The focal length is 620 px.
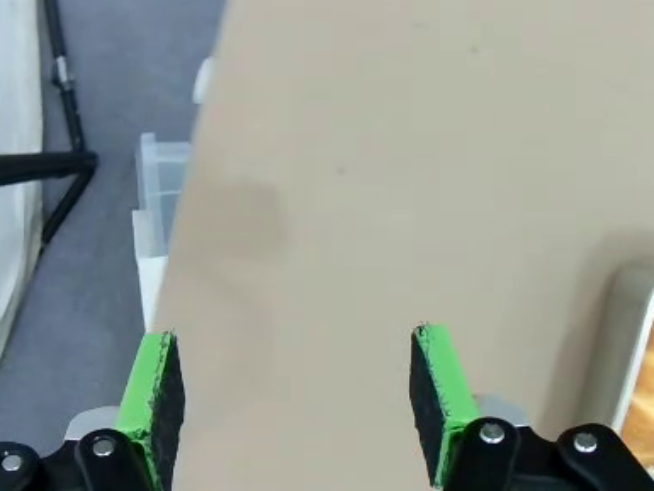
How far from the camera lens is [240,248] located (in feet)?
1.007

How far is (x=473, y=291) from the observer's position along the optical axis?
32.7cm

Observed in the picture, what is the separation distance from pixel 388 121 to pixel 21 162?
589mm

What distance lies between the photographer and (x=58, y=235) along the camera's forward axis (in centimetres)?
114.7

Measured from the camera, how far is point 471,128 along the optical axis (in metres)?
0.311

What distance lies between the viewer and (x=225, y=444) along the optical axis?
325 millimetres

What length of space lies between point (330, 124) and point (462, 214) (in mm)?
84

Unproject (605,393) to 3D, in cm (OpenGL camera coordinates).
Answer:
(15.8, -8.7, -32.2)

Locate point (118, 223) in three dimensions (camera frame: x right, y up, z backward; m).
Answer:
(-0.407, 0.039, -1.156)

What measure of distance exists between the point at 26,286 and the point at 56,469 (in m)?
1.200

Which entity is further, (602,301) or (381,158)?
(602,301)

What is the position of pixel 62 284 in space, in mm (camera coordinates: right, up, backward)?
(-532, -85, -1165)

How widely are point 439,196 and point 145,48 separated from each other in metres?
0.950

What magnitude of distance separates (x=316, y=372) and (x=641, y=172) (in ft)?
0.718

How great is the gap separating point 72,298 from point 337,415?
0.990 metres

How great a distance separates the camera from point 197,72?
112.0 cm

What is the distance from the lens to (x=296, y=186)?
0.305m

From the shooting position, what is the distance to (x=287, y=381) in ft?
1.058

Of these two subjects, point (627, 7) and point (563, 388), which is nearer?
point (627, 7)

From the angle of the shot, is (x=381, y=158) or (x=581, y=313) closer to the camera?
(x=381, y=158)

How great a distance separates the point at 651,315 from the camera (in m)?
0.287
